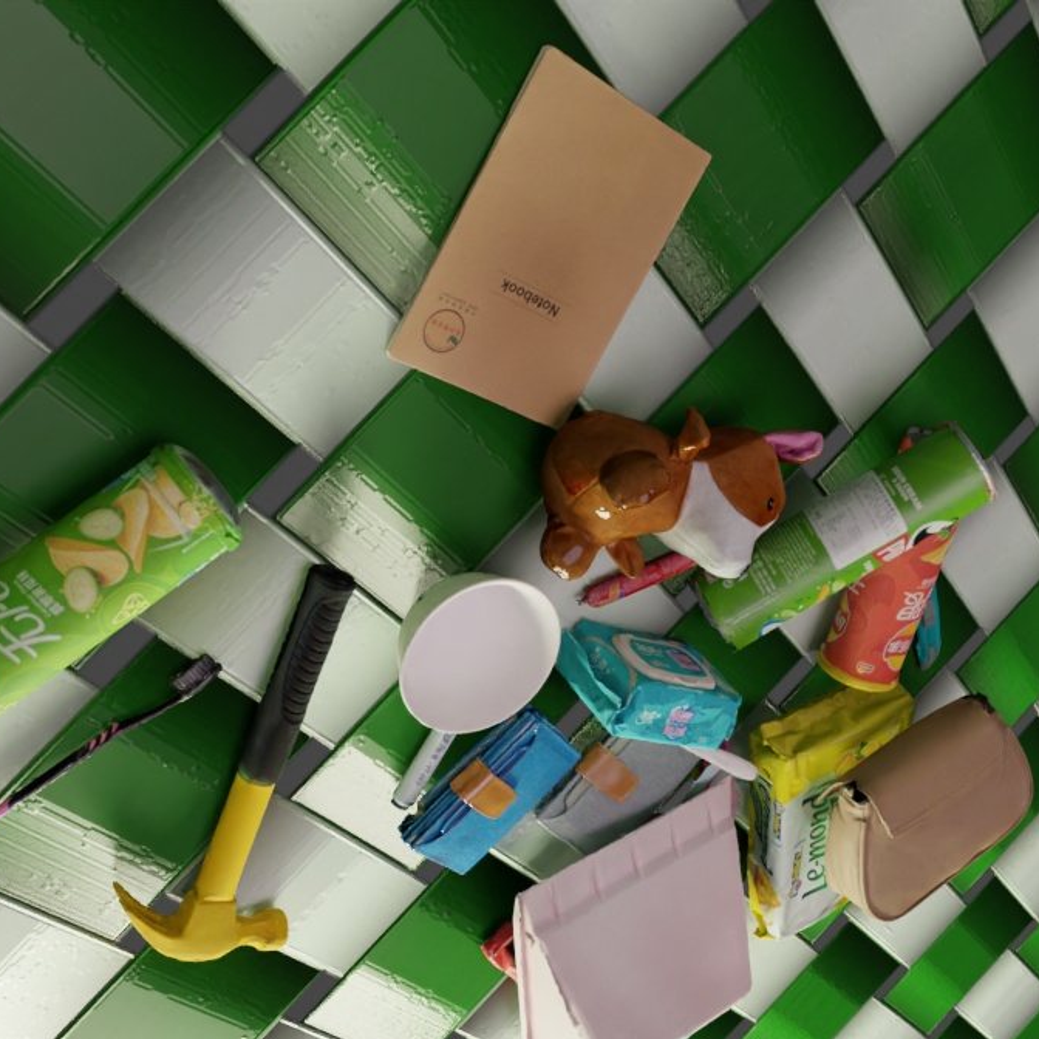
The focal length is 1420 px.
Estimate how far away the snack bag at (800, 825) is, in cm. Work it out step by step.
Endpoints: (849, 688), (759, 938)
Actual size ≈ 23.9 cm
Size in pixels = √((849 - 759)² + (938 - 688)²) = 266 px
Depth = focal length · actual size / size in pixels = 1420 · 23.9 / 266 = 127.6 cm
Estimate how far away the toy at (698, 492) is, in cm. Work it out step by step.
Endpoints: (543, 457), (820, 453)
Actual size ≈ 19.2 cm
Size in pixels = √((820 - 543)² + (457 - 453)²) = 277 px
Depth = focal length · actual size / size in pixels = 1420 · 19.2 / 277 = 98.4 cm
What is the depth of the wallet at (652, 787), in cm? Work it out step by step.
Endpoints: (681, 748), (579, 852)
Actual size ≈ 11.7 cm
Size in pixels = √((681 - 579)² + (852 - 748)²) = 146 px
Depth = focal length · actual size / size in pixels = 1420 · 11.7 / 146 = 113.8 cm
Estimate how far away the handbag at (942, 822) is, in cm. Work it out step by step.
Endpoints: (827, 883), (1016, 735)
Actual size ≈ 20.6 cm
Size in pixels = √((1016 - 827)² + (883 - 735)²) = 240 px
Depth = focal length · actual size / size in pixels = 1420 · 20.6 / 240 = 121.9 cm
